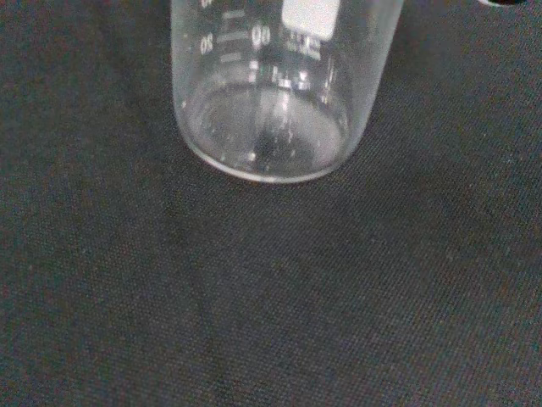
Point column 13, row 189 and point column 137, row 376: which of them is farther from the lens?
Point column 13, row 189.
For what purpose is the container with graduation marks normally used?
Holding and measuring liquids
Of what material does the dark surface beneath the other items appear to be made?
The dark surface appears to be made of woven fabric.
Depth estimate for point column 345, row 215, please.
133 mm.
Compute the depth of the cloth at pixel column 271, row 298 in camera coordinates.
119 mm.
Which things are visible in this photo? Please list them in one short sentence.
The photo shows a clear graduated beaker on a dark cloth, with part of a black and white object at the upper right edge.
